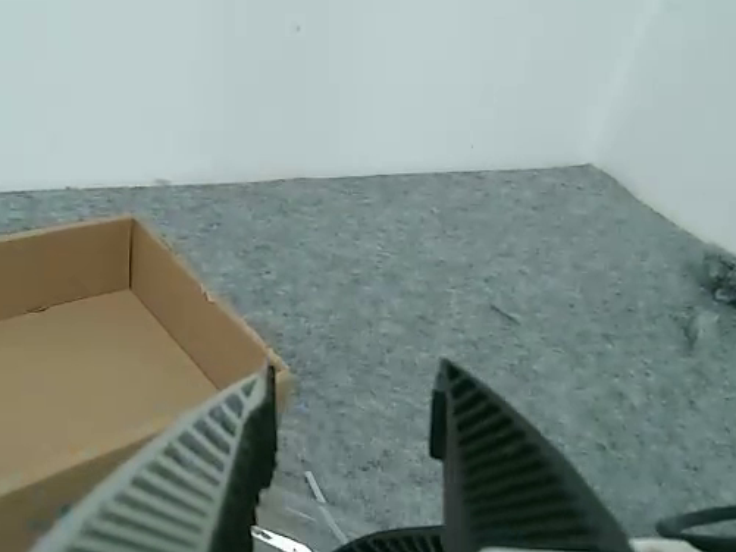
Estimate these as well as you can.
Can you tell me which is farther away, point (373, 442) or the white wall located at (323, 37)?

white wall located at (323, 37)

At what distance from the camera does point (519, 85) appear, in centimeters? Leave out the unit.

80.8

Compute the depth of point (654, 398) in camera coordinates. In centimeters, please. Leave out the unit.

56.7

